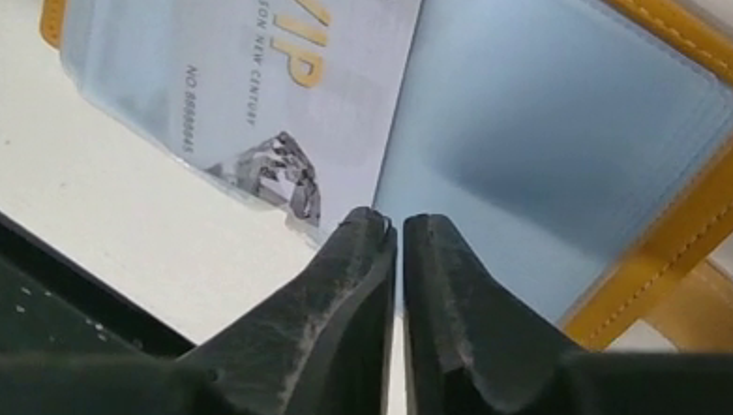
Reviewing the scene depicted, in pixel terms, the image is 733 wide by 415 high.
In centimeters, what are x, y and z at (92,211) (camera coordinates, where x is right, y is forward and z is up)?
(-8.6, 26.2, -0.1)

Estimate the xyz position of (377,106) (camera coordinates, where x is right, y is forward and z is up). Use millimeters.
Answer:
(2, 161, 20)

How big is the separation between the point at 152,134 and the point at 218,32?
0.039 metres

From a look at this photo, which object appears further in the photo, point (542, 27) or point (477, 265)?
point (542, 27)

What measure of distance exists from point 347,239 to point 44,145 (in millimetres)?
165

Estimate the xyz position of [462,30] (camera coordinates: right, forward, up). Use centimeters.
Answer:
(1.8, 14.5, 3.2)

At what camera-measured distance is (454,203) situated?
0.551 ft

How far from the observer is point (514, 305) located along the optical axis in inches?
3.80

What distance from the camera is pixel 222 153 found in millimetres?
190

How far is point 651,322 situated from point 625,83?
5.8cm

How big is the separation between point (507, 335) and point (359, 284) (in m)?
0.021

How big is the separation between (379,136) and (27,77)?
129 mm

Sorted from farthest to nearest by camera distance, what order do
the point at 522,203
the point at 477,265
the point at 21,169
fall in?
the point at 21,169 → the point at 522,203 → the point at 477,265

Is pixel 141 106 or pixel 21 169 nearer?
pixel 141 106

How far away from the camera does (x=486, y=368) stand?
7.6cm

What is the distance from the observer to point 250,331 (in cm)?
9.0

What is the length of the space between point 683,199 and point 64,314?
0.239 m

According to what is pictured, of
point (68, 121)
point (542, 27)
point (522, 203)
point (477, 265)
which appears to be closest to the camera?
point (477, 265)

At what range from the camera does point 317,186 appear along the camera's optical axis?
7.11 inches

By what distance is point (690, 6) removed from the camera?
0.132 metres

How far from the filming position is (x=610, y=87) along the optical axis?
0.138 meters

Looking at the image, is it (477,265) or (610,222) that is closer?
(477,265)

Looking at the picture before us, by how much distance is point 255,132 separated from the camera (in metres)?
0.181
